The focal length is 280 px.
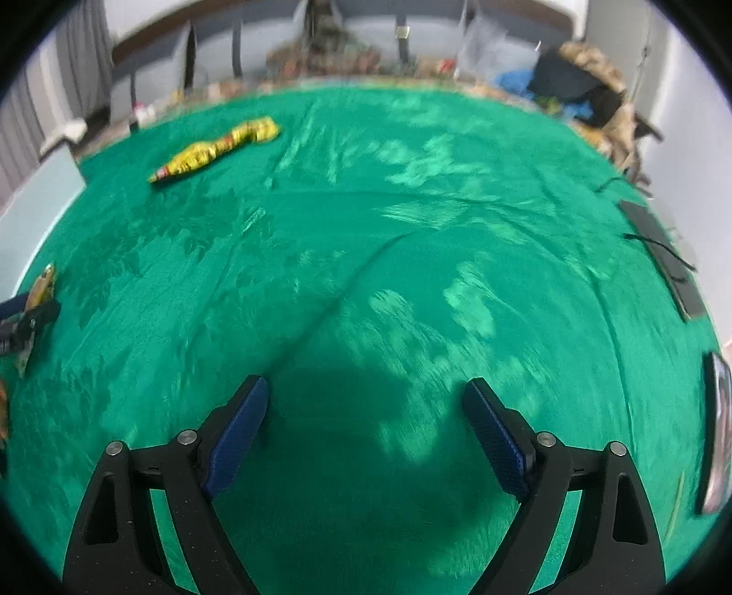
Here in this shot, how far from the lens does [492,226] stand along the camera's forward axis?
0.579ft

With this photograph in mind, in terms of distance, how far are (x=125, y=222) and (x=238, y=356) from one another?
8.51 inches

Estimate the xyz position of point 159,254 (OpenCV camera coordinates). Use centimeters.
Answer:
(-15.0, -3.7, 17.0)

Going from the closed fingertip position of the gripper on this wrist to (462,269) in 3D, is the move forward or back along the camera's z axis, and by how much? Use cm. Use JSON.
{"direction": "forward", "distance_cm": 2.6}

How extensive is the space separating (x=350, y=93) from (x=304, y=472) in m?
0.483

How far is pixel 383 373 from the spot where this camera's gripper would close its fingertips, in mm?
11

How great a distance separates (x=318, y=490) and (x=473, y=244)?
0.162 meters

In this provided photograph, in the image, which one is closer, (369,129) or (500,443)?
(500,443)

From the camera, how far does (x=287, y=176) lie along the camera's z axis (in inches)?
8.36

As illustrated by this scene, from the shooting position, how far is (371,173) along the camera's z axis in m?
0.212

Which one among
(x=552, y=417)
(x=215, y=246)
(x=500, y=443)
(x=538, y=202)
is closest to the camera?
(x=500, y=443)

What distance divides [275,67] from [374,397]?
3.666 ft

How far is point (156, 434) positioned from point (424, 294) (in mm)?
160

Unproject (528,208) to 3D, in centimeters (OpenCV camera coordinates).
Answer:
(13.7, -7.8, 19.1)

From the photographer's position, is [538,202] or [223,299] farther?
[538,202]

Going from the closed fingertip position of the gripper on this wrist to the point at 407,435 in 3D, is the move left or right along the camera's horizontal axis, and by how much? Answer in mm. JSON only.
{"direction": "right", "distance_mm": 18}

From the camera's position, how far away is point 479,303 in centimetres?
14.3

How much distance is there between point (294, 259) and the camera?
161mm

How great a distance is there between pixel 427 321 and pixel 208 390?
4.49 inches

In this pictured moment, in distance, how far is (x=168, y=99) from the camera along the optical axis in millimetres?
757

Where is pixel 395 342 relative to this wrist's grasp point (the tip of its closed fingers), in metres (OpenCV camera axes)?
(0.015, -0.018, 0.003)

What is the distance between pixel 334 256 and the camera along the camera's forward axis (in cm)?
16.2

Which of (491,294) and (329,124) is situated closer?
(491,294)

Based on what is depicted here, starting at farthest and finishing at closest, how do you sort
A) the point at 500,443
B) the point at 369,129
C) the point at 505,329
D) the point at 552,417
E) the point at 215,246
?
the point at 369,129
the point at 215,246
the point at 505,329
the point at 552,417
the point at 500,443

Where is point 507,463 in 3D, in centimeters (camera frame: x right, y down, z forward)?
(4.5, 5.0, 6.9)

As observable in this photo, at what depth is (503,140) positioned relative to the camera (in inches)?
10.60

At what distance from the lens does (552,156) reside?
0.261 metres
